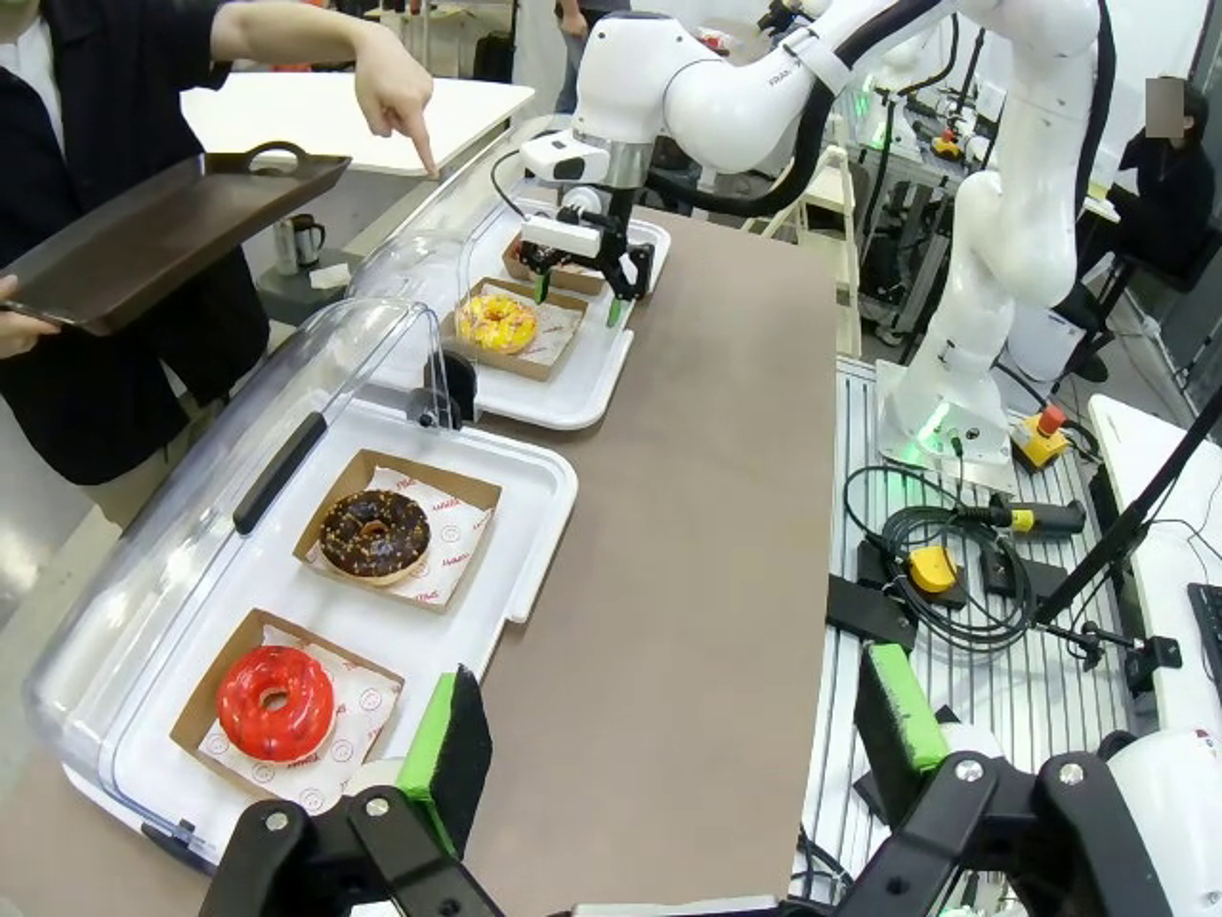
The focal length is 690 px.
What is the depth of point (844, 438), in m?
0.975
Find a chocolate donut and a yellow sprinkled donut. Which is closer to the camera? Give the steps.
Chocolate donut: pixel (375, 530), depth ≈ 55.8 cm
Yellow sprinkled donut: pixel (493, 323), depth ≈ 75.8 cm
Depths: 55.8 < 75.8
Closer: chocolate donut
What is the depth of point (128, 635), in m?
0.302
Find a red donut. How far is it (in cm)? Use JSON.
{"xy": [277, 696], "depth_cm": 44.8}
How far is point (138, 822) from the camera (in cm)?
36.0
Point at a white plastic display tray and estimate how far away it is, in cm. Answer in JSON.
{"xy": [256, 572], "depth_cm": 53.9}
